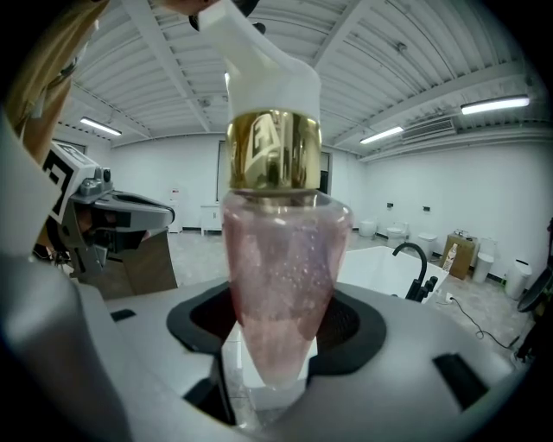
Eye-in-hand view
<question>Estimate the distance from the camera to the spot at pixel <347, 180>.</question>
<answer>Approx. 3.76 meters.</answer>
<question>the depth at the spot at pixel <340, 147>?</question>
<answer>Approx. 3.40 meters.</answer>
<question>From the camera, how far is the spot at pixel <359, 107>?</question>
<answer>Approx. 1.77 meters.</answer>
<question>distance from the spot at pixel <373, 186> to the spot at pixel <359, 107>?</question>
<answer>Approx. 2.58 meters.</answer>
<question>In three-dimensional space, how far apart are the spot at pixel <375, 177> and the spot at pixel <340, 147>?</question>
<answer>Approx. 1.45 meters.</answer>
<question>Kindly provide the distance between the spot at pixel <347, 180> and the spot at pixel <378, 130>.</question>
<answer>Approx. 1.77 meters.</answer>
